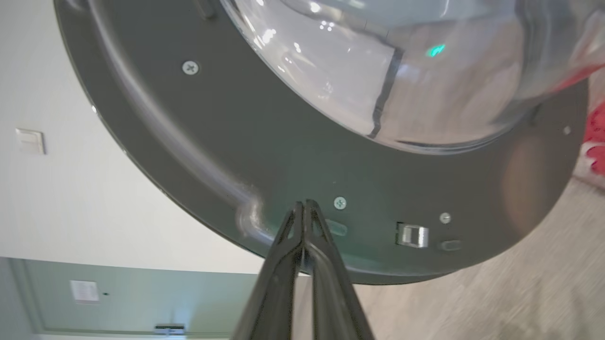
The spot at pixel column 517, row 271 has a depth from the camera of 18.0 in.
The distance from the camera to the spot at pixel column 531, row 319 is 16.4 in.
From the viewpoint of this photo, the spot at pixel column 458, row 310 is 21.9 in away.
The image puts the spot at pixel column 415, row 295 at a depth of 27.1 in.
Given the spot at pixel column 456, row 294 and the spot at pixel column 522, row 276, the farther one from the lens is the spot at pixel column 456, row 294.
Looking through the camera, the spot at pixel column 537, row 321 is about 16.0 in away.
